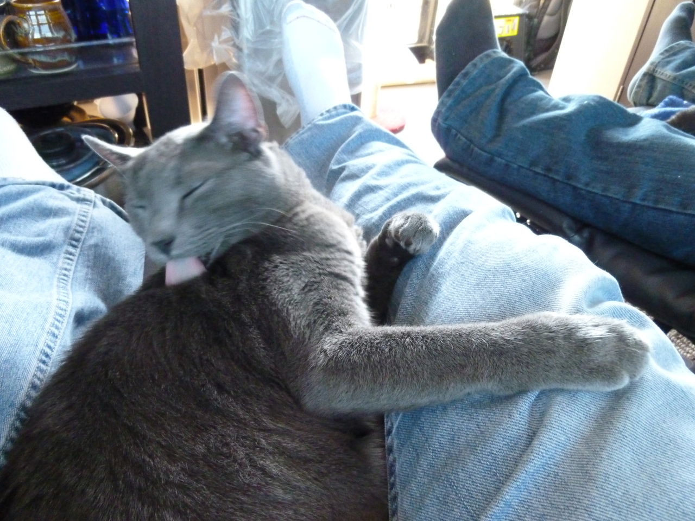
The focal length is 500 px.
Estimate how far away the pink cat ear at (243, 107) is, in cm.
41.0
